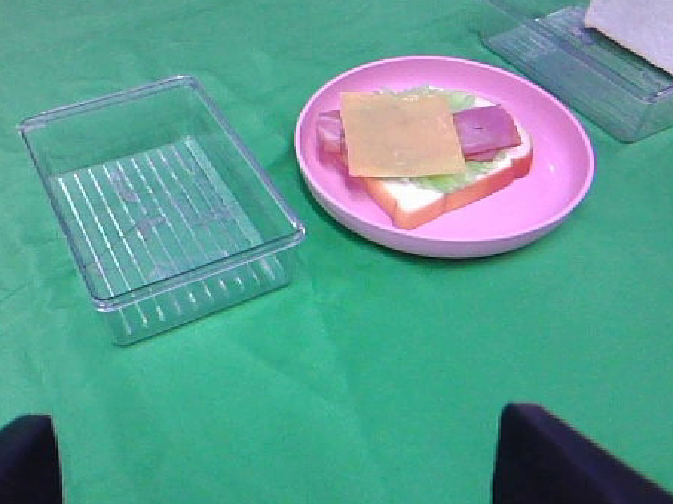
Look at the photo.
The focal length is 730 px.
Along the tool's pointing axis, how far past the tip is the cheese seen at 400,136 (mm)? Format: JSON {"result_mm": 423}
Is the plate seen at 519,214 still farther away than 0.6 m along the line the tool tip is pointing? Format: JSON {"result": false}
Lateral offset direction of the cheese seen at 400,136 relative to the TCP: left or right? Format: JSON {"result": "right"}
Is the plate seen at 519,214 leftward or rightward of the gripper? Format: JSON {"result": "right"}
